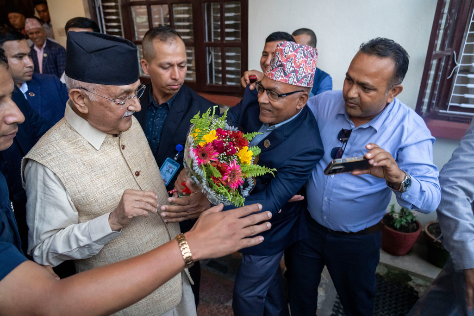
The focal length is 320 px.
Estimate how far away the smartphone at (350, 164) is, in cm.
94.0
